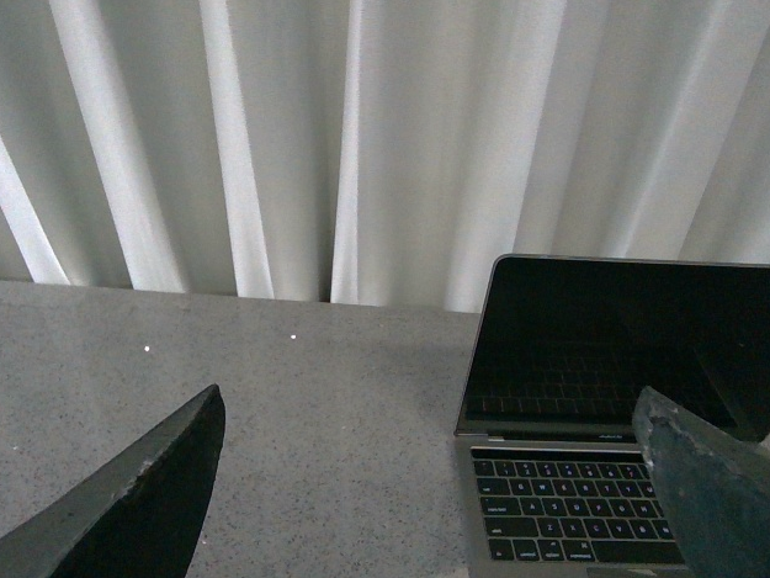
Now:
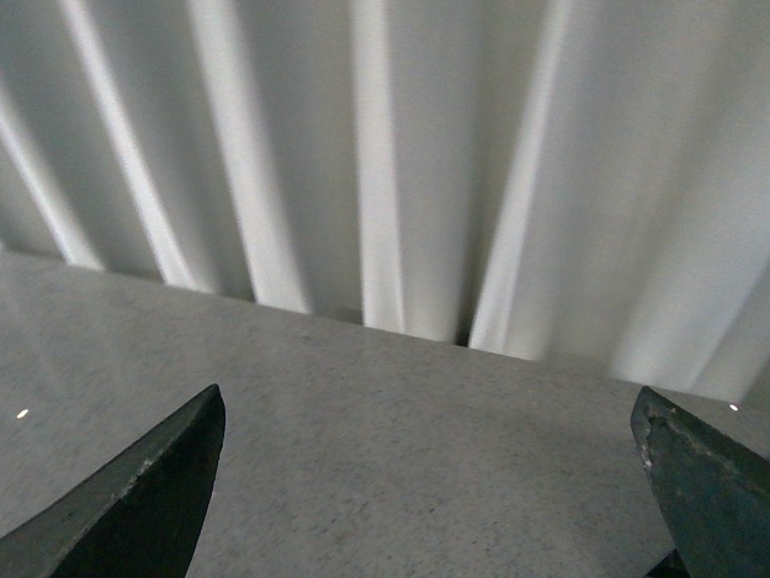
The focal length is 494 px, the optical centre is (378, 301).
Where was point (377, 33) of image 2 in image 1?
[225, 35]
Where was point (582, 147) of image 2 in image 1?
[390, 121]
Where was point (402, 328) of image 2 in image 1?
[272, 294]
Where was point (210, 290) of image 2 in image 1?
[83, 283]
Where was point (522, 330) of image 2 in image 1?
[370, 279]
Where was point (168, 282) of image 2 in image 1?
[38, 280]
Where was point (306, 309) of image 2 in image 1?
[183, 289]
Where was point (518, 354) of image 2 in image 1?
[370, 302]
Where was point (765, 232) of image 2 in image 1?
[518, 175]
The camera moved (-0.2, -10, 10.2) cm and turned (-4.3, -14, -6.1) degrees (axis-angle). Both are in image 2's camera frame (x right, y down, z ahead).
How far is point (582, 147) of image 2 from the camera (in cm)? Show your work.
In image 1: (390, 121)
Lens distortion: small
Corrected for the turn = (390, 121) rotated by (4.3, 14, 6.1) degrees = (539, 78)
Shift in y = 78 - 147 = -69 px
Pixels from centre = 78 - 301 = -223 px
Depth = (focal length × move down - pixels from centre × move ahead) / shift = (494 × (-10) - (-223) × 10.2) / (-69) = (-4940 - (-2274.6)) / (-69) = -2665.4 / (-69) = 38.6 cm
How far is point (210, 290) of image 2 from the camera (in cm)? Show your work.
In image 1: (83, 283)
Lens distortion: small
Corrected for the turn = (83, 283) rotated by (4.3, 14, 6.1) degrees = (232, 227)
Shift in y = 227 - 290 = -63 px
Pixels from centre = 227 - 301 = -74 px
Depth = (focal length × move down - pixels from centre × move ahead) / shift = (494 × (-10) - (-74) × 10.2) / (-63) = (-4940 - (-754.8)) / (-63) = -4185.2 / (-63) = 66.4 cm
